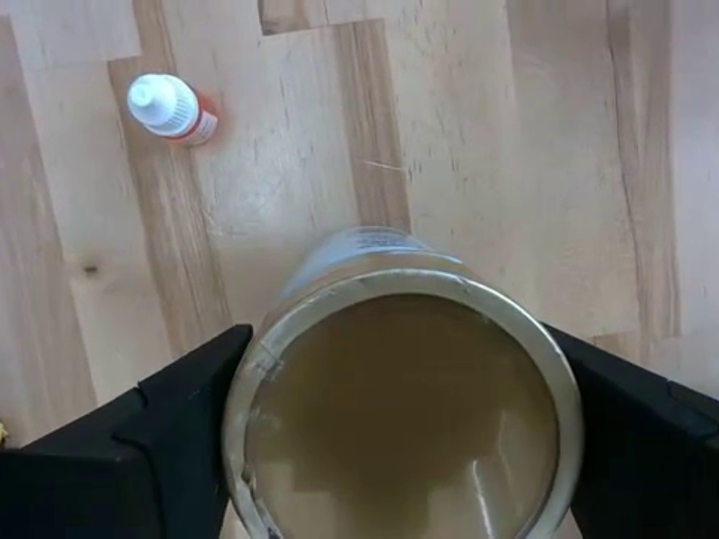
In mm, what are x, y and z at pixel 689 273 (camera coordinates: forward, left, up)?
(188, -127, -1)

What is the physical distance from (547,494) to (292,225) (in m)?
0.13

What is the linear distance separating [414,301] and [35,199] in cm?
16.5

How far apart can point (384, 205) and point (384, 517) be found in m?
0.12

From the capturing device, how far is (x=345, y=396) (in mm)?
79

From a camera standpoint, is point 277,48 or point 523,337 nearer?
point 523,337

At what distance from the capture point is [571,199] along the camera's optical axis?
183 mm

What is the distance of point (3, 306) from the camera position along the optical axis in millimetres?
182

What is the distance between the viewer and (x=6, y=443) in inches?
7.44

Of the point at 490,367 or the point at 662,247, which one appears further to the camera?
the point at 662,247

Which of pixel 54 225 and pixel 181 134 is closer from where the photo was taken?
pixel 181 134

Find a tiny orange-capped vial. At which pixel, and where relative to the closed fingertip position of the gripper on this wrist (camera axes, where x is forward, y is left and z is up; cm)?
(168, 110), offset (2.8, 6.3, 6.3)

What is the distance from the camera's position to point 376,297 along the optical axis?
0.08m

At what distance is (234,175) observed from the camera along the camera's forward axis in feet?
0.58

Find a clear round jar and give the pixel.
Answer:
(403, 393)

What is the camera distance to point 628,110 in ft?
0.59

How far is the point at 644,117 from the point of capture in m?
0.18

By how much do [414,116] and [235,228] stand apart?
0.254 ft

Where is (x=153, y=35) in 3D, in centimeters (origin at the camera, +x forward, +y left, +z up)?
(17.0, 7.3, 8.3)
